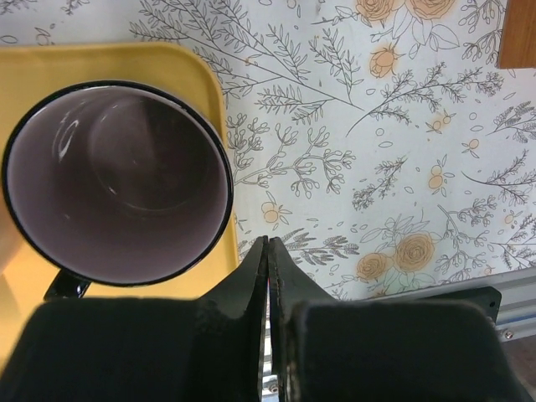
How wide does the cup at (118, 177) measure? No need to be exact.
3in.

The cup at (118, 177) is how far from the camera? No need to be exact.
8in.

